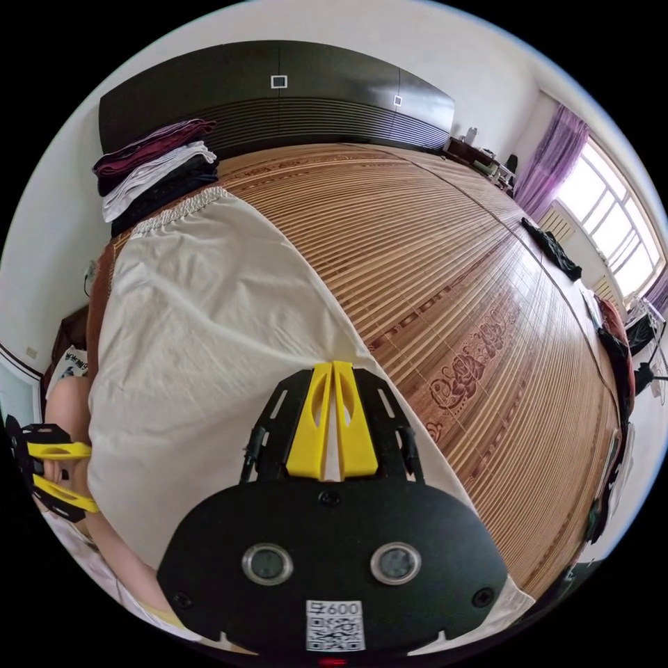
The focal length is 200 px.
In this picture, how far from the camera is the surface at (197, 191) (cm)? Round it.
around 28cm
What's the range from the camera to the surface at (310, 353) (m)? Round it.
around 0.16m
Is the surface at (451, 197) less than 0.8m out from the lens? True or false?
true
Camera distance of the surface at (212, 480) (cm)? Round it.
around 11cm
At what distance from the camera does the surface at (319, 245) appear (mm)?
around 235mm
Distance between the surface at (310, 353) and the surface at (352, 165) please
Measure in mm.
around 512mm
